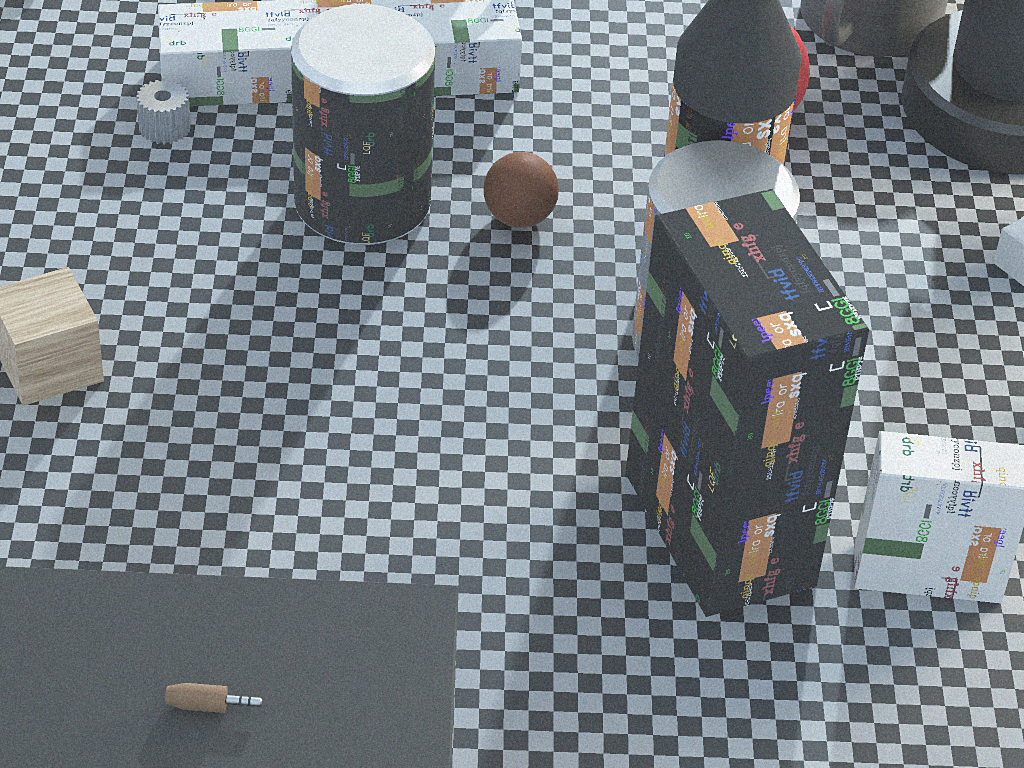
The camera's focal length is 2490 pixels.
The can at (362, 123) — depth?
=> 127.0 cm
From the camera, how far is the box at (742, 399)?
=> 106.1 cm
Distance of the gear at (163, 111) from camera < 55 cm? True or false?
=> false
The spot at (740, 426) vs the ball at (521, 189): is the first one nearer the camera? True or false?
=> true
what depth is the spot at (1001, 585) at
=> 116.8 cm
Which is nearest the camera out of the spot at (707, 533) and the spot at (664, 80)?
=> the spot at (707, 533)
